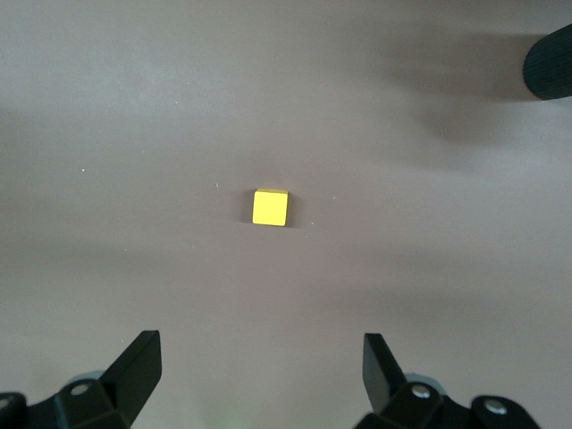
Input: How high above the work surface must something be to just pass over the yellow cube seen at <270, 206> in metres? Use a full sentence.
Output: The top of the yellow cube seen at <270, 206> is 0.044 m above the work surface.
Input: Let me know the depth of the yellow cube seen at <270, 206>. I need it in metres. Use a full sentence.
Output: The distance from the camera to the yellow cube seen at <270, 206> is 0.527 m.
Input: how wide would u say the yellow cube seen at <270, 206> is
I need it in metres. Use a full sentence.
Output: The real-world width of the yellow cube seen at <270, 206> is close to 0.049 m.
